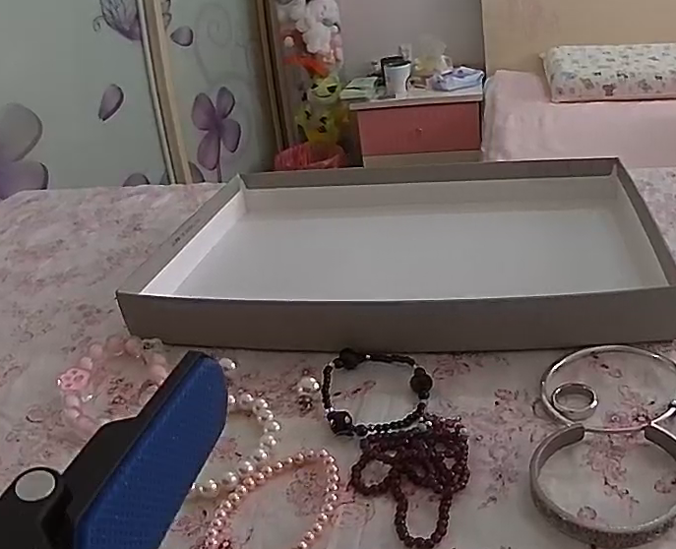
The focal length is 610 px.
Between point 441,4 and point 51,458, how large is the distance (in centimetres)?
224.3

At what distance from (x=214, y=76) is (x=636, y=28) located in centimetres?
154.7

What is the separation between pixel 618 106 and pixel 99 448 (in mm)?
1848

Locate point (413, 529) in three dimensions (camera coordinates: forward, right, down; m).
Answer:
(0.223, 0.025, 0.101)

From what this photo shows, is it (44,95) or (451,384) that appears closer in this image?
(451,384)

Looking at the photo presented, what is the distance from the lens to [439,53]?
2.099 m

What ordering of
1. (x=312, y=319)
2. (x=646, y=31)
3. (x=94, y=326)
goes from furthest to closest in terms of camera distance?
(x=646, y=31)
(x=94, y=326)
(x=312, y=319)

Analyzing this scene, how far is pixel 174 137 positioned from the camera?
1730 mm

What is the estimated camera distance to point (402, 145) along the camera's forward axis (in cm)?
209.3

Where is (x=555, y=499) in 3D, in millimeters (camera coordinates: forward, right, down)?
(219, 81, 92)

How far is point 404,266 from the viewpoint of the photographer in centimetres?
40.5

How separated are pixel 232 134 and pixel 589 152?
4.128 ft

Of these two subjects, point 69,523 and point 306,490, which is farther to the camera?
point 306,490

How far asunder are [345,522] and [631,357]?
16.5 cm

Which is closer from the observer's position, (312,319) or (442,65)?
(312,319)

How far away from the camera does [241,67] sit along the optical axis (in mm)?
2156

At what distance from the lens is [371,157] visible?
2.149m

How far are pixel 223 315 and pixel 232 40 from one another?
1.973m

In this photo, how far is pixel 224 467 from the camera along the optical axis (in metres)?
0.270

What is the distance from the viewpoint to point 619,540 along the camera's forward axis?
0.191 meters

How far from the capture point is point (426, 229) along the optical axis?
0.449m

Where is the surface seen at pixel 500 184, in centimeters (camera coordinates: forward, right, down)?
(46.8, 12.9, -7.1)

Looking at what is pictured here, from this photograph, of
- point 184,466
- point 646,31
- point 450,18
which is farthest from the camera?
point 450,18
